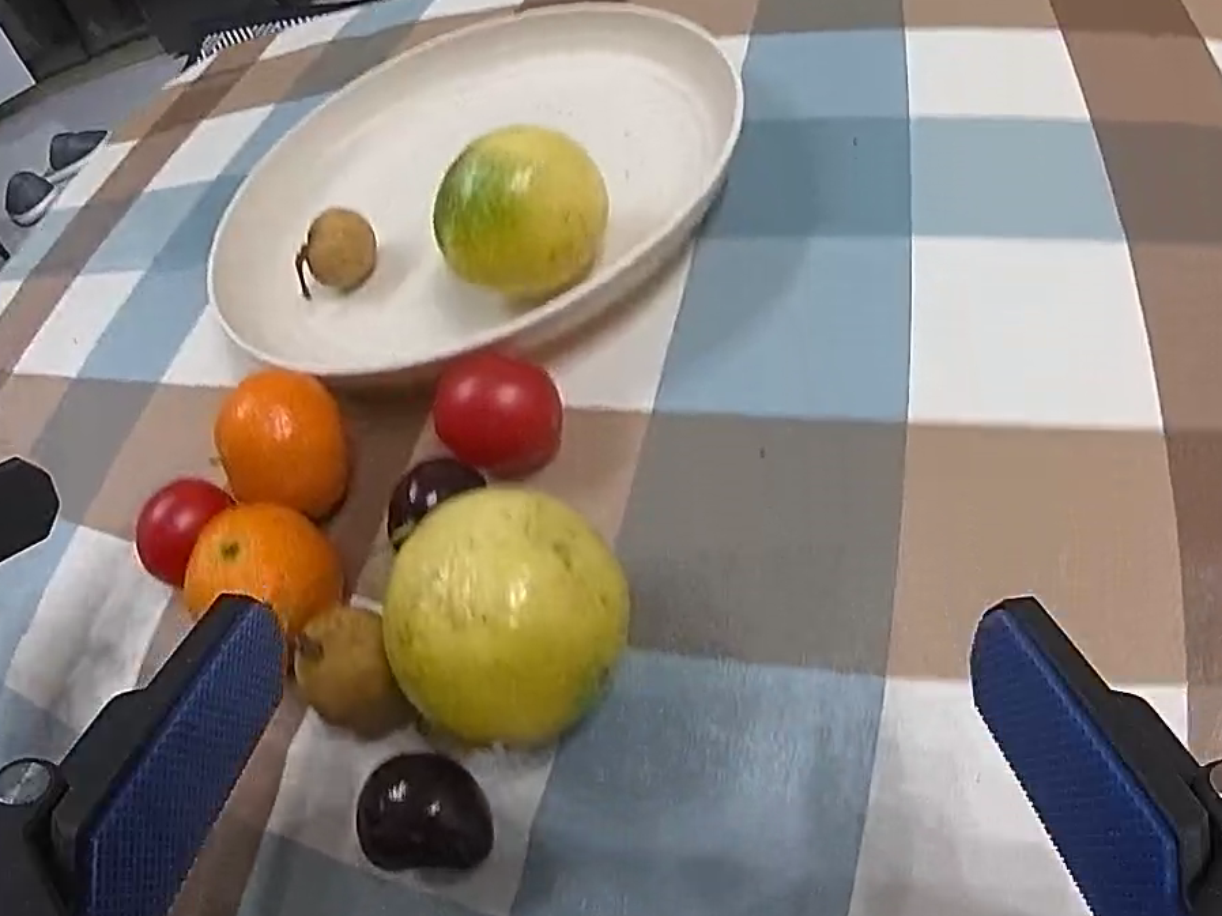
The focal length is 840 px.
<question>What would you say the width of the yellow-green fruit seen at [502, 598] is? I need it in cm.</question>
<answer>4.4</answer>
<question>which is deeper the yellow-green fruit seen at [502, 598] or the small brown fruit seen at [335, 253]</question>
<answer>small brown fruit</answer>
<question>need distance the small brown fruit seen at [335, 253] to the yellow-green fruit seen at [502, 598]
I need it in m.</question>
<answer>0.165</answer>
